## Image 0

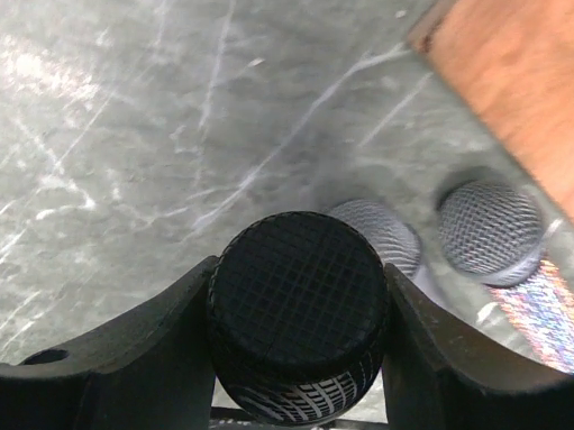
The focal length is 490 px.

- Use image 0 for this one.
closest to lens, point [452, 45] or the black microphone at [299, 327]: the black microphone at [299, 327]
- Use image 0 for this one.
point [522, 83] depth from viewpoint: 21 cm
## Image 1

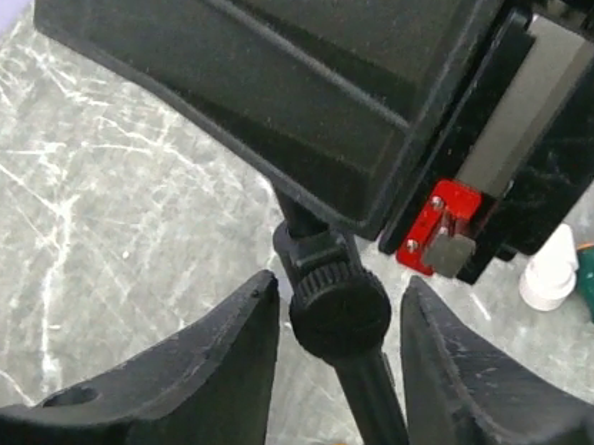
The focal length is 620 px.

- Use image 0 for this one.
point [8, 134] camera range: 19 cm
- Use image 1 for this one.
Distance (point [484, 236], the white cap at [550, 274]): 37 cm
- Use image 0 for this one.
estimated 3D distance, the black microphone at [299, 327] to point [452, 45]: 14 cm
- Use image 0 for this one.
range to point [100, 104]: 19 cm
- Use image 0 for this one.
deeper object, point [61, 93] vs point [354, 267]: point [61, 93]
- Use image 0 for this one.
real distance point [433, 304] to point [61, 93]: 16 cm
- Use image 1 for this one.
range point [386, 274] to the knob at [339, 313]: 36 cm
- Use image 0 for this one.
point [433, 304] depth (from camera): 10 cm
